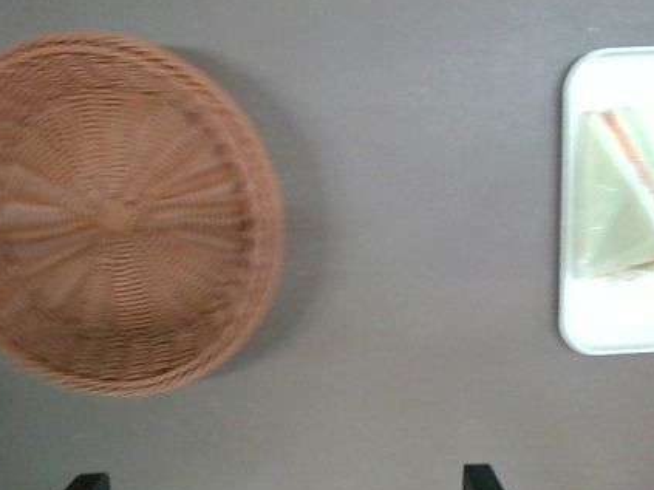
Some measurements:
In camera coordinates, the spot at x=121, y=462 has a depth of 59cm.
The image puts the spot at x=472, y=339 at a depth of 54cm.
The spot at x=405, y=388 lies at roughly 55cm from the camera.
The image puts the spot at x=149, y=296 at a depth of 54cm.
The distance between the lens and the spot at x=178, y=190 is 52cm.
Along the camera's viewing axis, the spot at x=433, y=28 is 49cm out.
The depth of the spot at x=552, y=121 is 50cm.
